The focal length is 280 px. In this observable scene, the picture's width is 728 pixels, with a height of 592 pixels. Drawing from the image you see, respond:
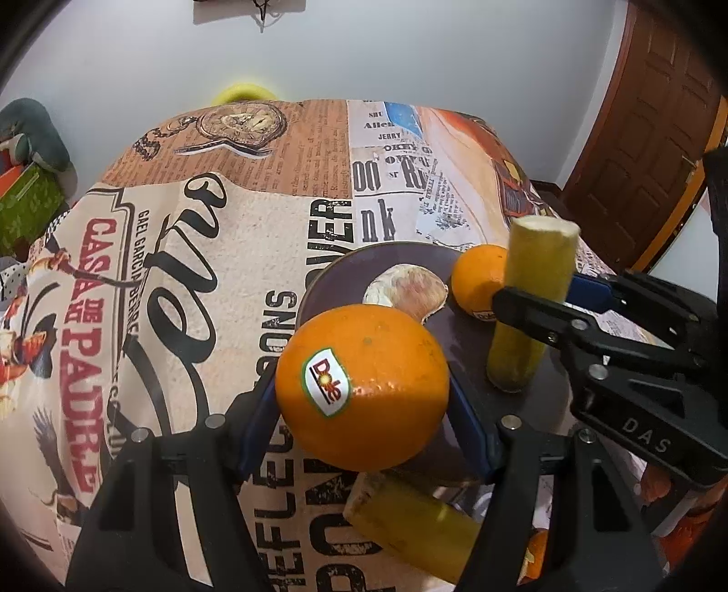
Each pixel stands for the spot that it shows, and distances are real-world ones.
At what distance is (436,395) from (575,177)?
2229 mm

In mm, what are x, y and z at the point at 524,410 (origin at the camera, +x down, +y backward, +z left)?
(74, -144, -100)

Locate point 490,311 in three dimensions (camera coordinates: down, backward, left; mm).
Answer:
(12, -178, -86)

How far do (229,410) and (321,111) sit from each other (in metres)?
0.432

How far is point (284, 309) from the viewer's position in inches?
7.47

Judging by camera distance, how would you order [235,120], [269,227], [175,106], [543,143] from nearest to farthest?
1. [269,227]
2. [235,120]
3. [175,106]
4. [543,143]

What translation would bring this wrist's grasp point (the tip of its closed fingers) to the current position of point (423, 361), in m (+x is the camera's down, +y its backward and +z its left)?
(-0.012, 0.039, -0.020)

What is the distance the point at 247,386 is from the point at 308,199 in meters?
0.193

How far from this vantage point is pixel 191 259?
18.3cm

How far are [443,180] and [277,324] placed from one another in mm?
252

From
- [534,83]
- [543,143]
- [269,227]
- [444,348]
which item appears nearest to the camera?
[444,348]

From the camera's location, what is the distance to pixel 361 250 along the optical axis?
0.220m

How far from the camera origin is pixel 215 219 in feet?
0.692

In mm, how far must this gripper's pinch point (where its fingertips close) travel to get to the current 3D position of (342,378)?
48

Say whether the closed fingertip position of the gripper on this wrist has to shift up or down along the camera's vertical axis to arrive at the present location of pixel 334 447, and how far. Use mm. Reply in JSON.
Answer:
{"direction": "down", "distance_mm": 17}

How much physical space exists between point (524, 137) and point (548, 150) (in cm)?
29.3

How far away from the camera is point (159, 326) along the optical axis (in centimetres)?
14.6

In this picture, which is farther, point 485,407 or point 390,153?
point 390,153

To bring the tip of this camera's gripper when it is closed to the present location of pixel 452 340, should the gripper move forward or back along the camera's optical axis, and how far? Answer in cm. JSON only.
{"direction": "forward", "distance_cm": 5.7}

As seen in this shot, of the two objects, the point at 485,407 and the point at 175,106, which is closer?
the point at 485,407

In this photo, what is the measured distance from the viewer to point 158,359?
138 millimetres

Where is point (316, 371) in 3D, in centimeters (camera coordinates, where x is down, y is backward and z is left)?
(2.5, -8.7, 1.6)

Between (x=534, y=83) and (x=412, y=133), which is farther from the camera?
(x=534, y=83)

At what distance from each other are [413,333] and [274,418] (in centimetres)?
5.9

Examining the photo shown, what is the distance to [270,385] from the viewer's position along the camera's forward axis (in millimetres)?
94

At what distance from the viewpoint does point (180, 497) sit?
0.096 m

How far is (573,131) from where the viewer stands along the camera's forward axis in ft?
4.262
